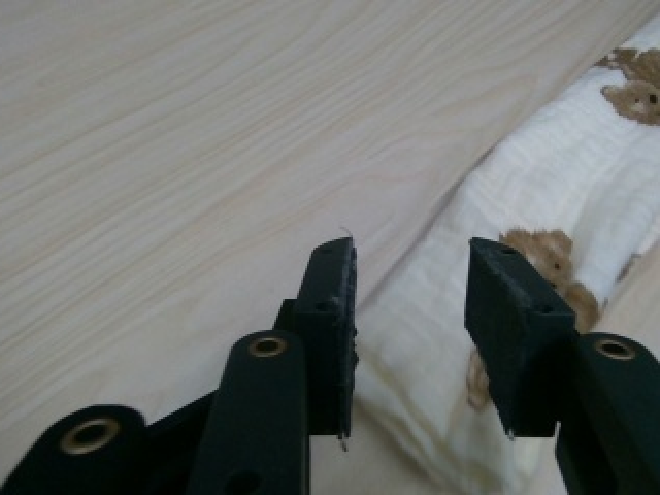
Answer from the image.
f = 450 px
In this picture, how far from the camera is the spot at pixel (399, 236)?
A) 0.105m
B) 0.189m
B) 0.189m

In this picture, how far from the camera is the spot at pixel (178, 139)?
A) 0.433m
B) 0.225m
B) 0.225m

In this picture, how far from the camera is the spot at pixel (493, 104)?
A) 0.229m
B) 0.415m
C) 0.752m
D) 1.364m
A) 0.229m

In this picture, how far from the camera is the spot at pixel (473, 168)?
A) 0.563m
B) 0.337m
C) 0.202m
C) 0.202m

